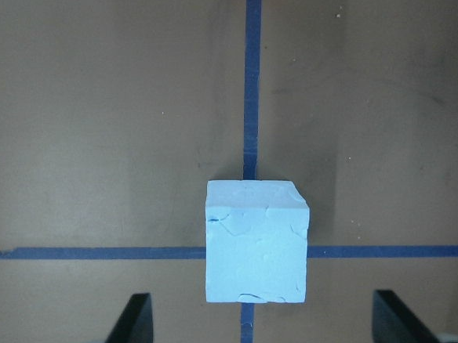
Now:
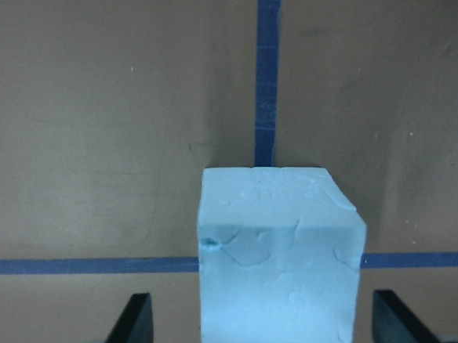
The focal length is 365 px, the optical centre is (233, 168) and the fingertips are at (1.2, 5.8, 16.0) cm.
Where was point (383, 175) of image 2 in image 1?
[333, 187]
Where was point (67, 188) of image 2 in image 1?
[111, 193]
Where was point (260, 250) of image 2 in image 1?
[244, 224]
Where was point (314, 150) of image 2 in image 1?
[284, 169]
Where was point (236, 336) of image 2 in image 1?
[229, 286]
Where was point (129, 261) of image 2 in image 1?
[152, 250]
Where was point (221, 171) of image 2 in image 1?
[220, 182]
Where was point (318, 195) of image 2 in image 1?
[283, 194]
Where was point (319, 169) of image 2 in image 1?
[287, 181]
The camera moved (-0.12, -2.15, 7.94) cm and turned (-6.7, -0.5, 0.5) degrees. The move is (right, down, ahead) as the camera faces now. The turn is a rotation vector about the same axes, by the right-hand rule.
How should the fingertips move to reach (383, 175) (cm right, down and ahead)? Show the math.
Same point in image 1: (333, 187)
Lens distortion: small
Without the rotation = (333, 187) rotated by (6.7, 0.5, -0.5) degrees = (337, 143)
Disparity in x = 337 - 383 = -46 px
Pixels from centre = 337 - 233 = 104 px
Depth = (focal length × move right - pixels from centre × move ahead) / disparity = (365 × (-0.12) - 104 × 7.94) / (-46) = (-43.8 - 825.76) / (-46) = -869.56 / (-46) = 18.9 cm
Right of the camera = (x - centre x) × depth / focal length = (383 - 233) × 18.9 / 365 = 7.8 cm
Down from the camera = (y - centre y) × depth / focal length = (175 - 168) × 18.9 / 365 = 0.4 cm
Offset = (right, down, depth) - fingertips = (7.8, 0.4, 18.9) - (1.2, 5.8, 16.0) = (6.6, -5.4, 2.9) cm
Between the fingers? no
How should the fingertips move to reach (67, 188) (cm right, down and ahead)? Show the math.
Same point in image 1: (111, 193)
Lens distortion: small
Without the rotation = (111, 193) rotated by (6.7, 0.5, -0.5) degrees = (115, 151)
Disparity in x = 115 - 67 = 48 px
Pixels from centre = 115 - 233 = -118 px
Depth = (focal length × move right - pixels from centre × move ahead) / disparity = (365 × (-0.12) - (-118) × 7.94) / 48 = (-43.8 - (-936.92)) / 48 = 893.12 / 48 = 18.6 cm
Right of the camera = (x - centre x) × depth / focal length = (67 - 233) × 18.6 / 365 = -8.5 cm
Down from the camera = (y - centre y) × depth / focal length = (188 - 168) × 18.6 / 365 = 1.0 cm
Offset = (right, down, depth) - fingertips = (-8.5, 1.0, 18.6) - (1.2, 5.8, 16.0) = (-9.7, -4.8, 2.6) cm
Between the fingers? no
